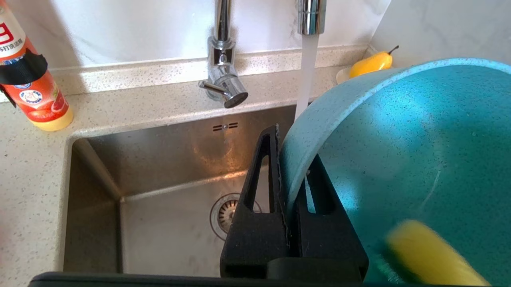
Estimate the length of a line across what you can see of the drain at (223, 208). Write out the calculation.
Physical size ~ 9.3 cm
Edges: (216, 234), (228, 194)
Size in the image = sqrt((228 - 216)**2 + (234 - 194)**2) = 42 px
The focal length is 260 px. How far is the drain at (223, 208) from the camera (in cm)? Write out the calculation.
Depth = focal length * physical size / size in the image = 260 * 9.3 / 42 = 57.6 cm
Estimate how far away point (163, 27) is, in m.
0.43
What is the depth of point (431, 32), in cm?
49.3
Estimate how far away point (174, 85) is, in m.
0.49
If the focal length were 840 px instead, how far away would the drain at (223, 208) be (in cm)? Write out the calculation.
Depth = focal length * physical size / size in the image = 840 * 9.3 / 42 = 186.0 cm
